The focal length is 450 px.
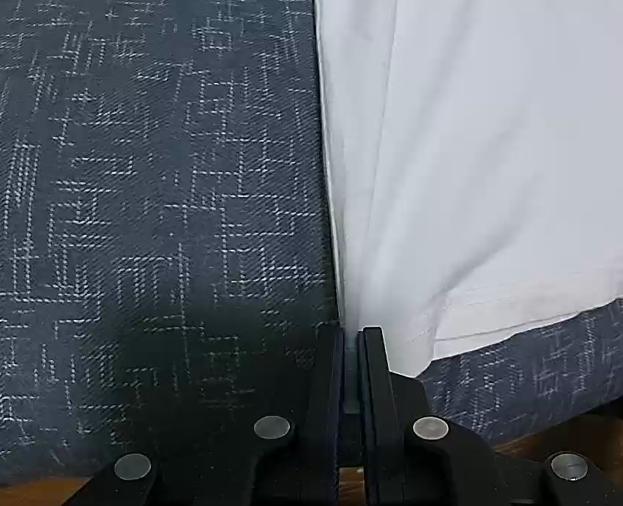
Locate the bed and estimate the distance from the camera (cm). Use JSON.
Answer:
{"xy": [53, 86], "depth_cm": 13.5}

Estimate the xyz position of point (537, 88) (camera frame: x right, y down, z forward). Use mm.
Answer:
(111, -80, 192)

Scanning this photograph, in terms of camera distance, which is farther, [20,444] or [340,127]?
[340,127]

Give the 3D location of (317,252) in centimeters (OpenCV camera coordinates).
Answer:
(0.2, 0.0, 15.3)

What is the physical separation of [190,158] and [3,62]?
0.284ft

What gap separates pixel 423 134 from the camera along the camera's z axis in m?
0.167

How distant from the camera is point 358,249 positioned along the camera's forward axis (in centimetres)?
15.1

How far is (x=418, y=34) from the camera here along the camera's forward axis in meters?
0.178

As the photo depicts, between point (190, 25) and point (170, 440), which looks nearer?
point (170, 440)

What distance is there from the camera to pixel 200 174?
5.78 inches

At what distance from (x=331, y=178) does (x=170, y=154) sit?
5.6 cm

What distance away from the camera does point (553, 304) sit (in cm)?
17.1

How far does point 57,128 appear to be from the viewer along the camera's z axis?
13.4 cm

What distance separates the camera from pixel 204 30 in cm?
15.7

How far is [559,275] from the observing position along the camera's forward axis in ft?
0.560

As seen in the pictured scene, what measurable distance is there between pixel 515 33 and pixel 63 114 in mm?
213

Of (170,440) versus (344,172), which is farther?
(344,172)

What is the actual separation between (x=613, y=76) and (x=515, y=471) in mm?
260
